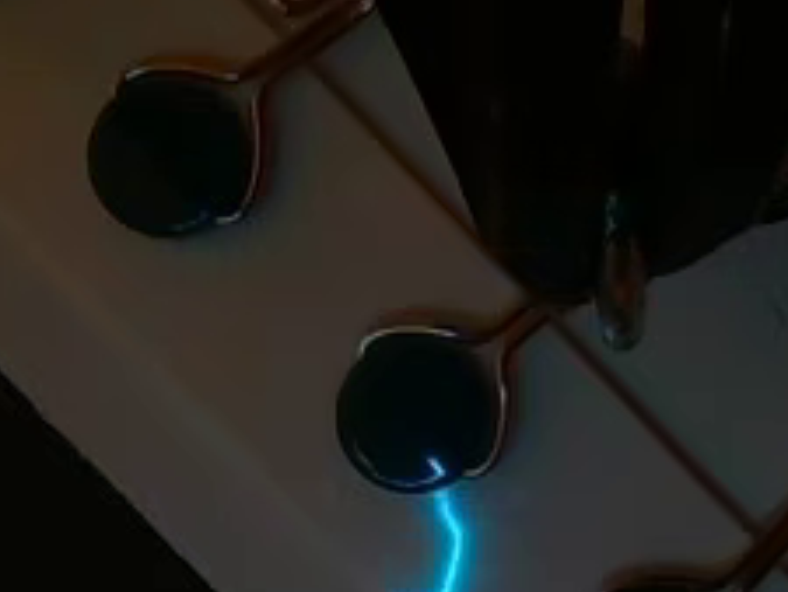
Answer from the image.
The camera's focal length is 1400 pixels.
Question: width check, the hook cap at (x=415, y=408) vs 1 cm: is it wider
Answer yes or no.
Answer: Yes.

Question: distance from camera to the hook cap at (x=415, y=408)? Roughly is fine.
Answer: 17 cm.

